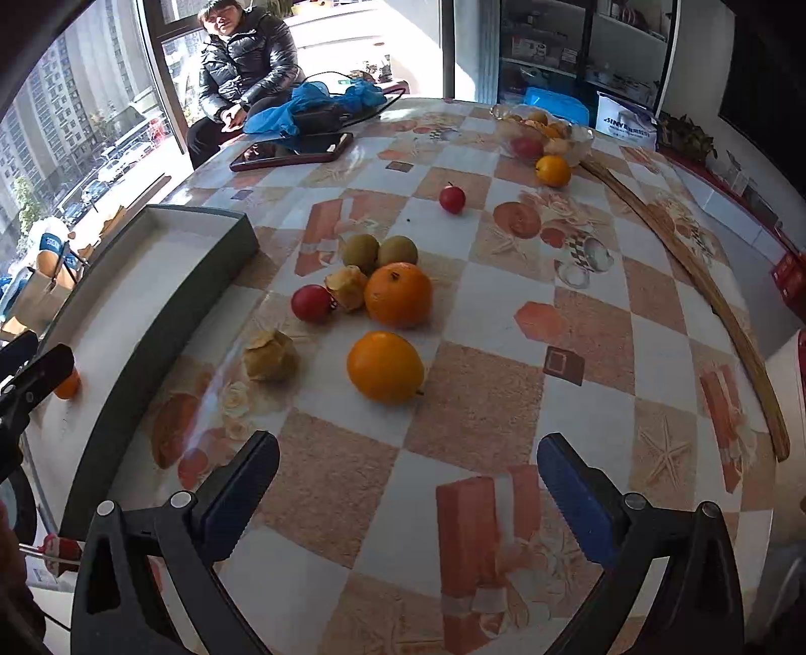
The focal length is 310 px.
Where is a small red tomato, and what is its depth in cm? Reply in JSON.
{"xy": [312, 303], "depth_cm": 17.2}
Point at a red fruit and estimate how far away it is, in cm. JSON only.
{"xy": [527, 148], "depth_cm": 26.4}
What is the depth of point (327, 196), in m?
0.258
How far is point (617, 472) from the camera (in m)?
0.129
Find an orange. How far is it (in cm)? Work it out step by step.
Pixel: (384, 367)
Edges: (352, 346), (417, 388)
Size in the image = sqrt((417 - 352)**2 + (388 - 346)**2) = 77 px
Actual size ~ 3.7 cm
Depth = focal length * actual size / size in the image = 310 * 3.7 / 77 = 14.9 cm
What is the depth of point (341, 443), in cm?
14.8
